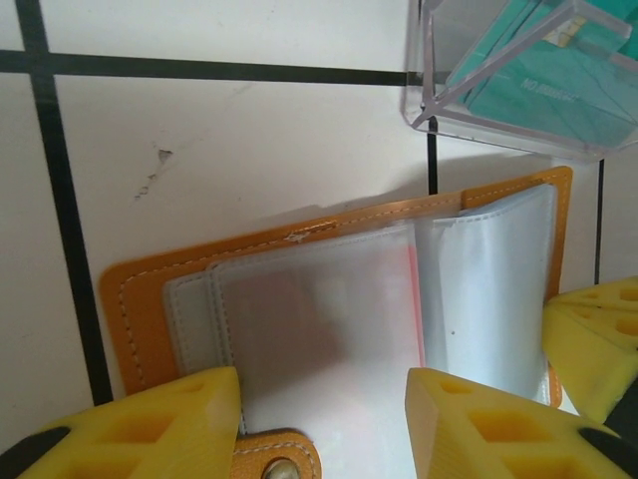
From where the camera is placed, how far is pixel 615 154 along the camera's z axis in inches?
6.91

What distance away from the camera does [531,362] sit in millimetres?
146

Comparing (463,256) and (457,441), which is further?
(463,256)

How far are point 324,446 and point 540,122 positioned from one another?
0.401 feet

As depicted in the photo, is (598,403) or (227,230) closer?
(227,230)

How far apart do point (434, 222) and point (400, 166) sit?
0.064 ft

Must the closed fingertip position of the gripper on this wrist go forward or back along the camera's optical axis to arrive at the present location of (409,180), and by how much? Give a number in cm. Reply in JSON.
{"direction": "forward", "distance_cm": 2.6}

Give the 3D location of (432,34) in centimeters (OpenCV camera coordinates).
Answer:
(3.3, -5.9, 11.1)

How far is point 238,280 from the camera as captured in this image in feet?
0.300

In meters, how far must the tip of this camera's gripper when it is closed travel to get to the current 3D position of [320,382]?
0.009

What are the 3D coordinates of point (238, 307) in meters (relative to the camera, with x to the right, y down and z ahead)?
(-0.018, 0.015, 0.092)

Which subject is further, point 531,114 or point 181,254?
point 531,114

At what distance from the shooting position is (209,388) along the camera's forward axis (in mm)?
78

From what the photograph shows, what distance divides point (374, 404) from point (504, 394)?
0.148ft

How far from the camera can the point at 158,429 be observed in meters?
0.072

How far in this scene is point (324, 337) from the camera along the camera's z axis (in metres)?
0.102

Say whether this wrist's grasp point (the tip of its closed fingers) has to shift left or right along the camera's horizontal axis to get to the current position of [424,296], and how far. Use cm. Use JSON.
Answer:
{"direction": "right", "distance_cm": 3.0}

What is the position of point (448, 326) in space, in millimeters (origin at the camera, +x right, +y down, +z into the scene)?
(40, 26, 120)

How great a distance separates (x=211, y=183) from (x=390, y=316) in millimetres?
60

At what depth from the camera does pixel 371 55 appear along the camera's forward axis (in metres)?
0.109

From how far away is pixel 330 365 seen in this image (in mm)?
103

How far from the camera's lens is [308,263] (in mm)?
98

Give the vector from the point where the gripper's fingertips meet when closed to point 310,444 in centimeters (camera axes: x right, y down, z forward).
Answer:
(-0.3, 1.9, 0.9)

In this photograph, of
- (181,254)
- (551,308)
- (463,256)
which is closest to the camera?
(181,254)

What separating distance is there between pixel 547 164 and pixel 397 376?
10.3 centimetres

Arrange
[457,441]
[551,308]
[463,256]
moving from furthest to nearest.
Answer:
[551,308] → [463,256] → [457,441]

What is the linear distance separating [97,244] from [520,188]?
134mm
